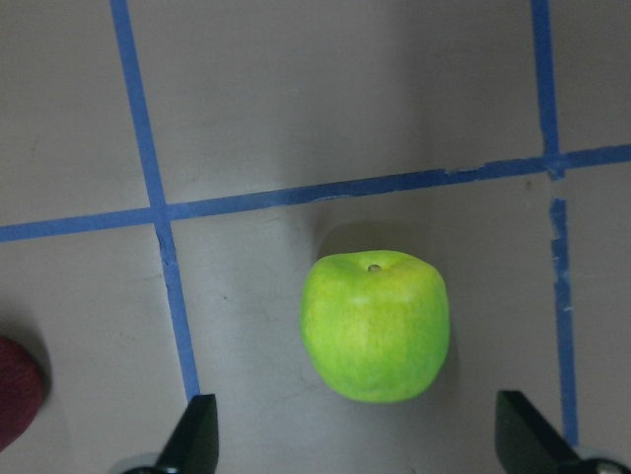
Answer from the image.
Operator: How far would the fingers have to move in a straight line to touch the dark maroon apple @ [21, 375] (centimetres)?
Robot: 23.2
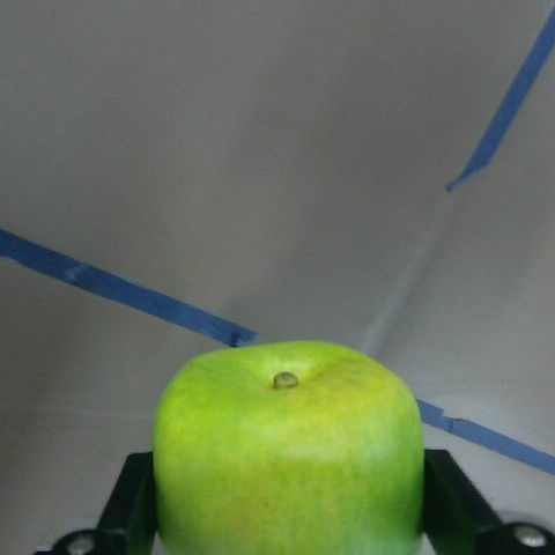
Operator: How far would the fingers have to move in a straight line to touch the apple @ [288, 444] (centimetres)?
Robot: 3.2
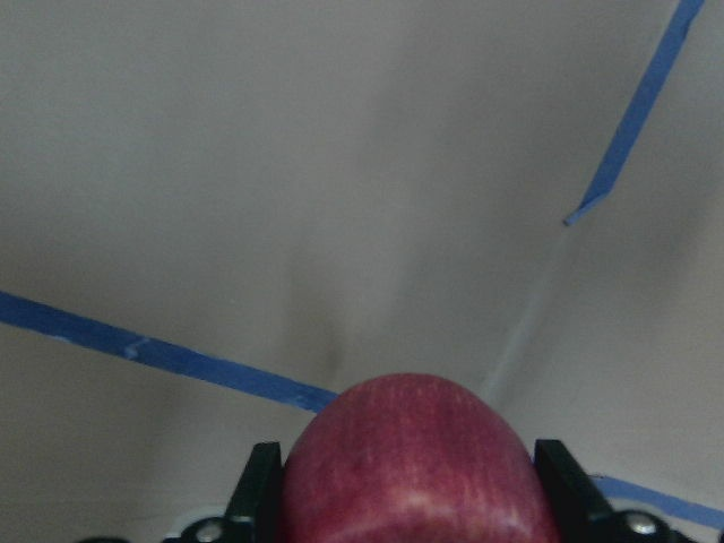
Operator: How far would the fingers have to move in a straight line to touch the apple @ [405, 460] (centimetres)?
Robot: 4.2
